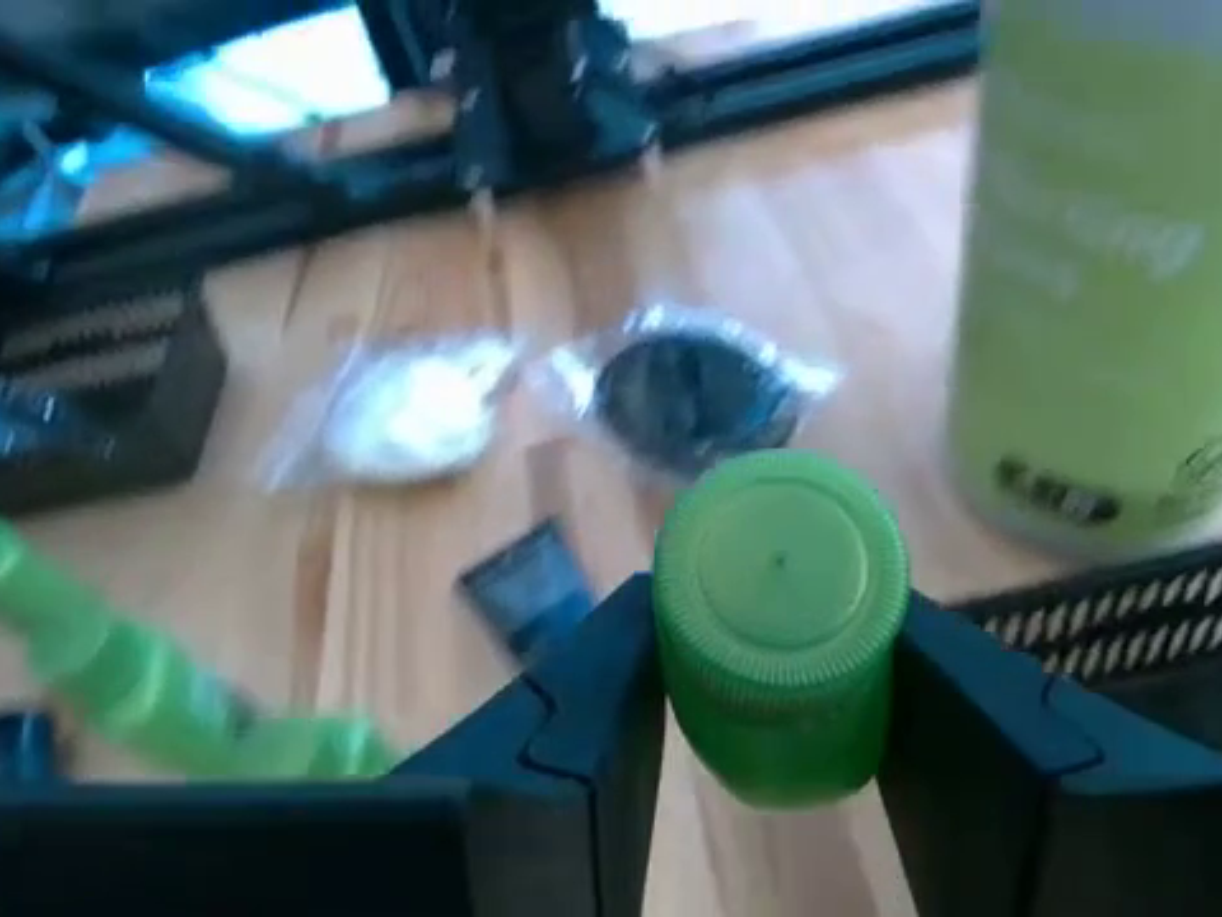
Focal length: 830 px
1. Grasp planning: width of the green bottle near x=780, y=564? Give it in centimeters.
about 2.2 centimetres
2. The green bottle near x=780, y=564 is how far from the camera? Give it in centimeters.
about 7.8 centimetres
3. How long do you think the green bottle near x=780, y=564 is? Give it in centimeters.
about 3.9 centimetres
